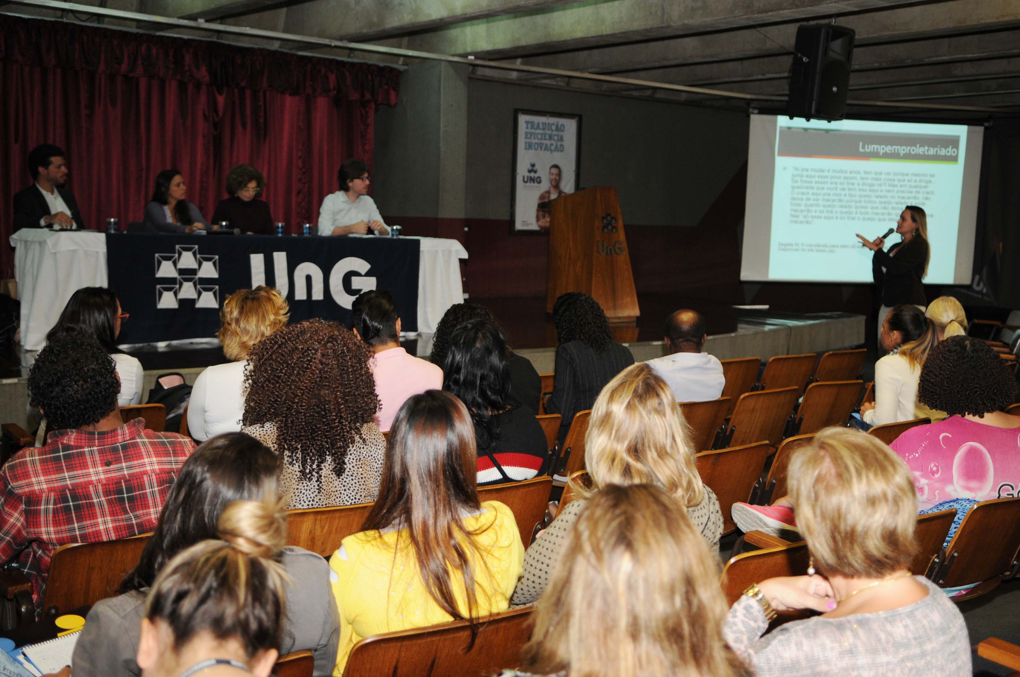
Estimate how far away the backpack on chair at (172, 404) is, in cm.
371.1
